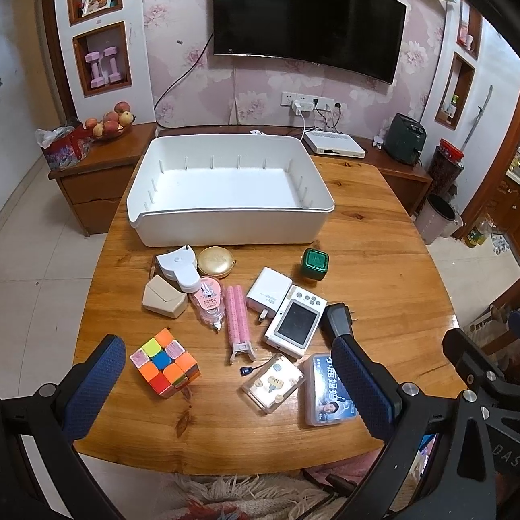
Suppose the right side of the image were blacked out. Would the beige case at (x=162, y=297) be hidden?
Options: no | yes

no

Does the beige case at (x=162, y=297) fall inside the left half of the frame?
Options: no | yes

yes

